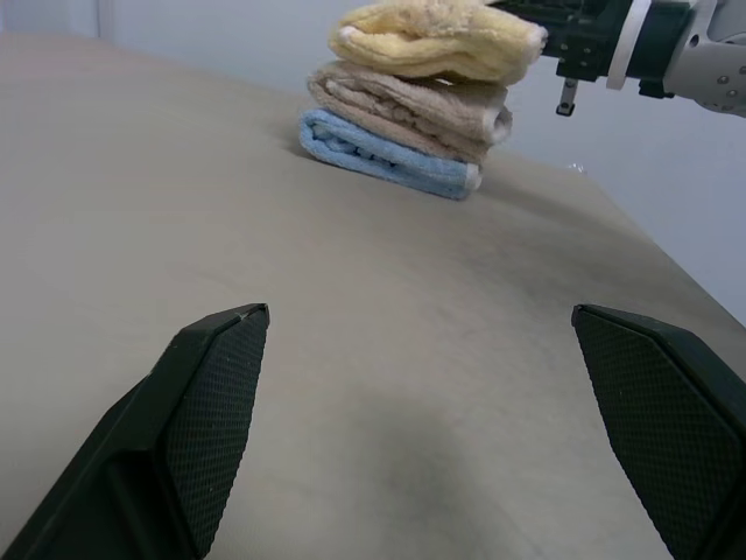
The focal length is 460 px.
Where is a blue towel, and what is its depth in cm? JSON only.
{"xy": [379, 154], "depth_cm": 36.1}
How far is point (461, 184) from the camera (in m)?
0.359
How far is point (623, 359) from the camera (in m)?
0.084
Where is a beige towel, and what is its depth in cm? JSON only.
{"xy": [409, 110], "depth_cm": 34.1}
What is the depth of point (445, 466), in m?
0.131
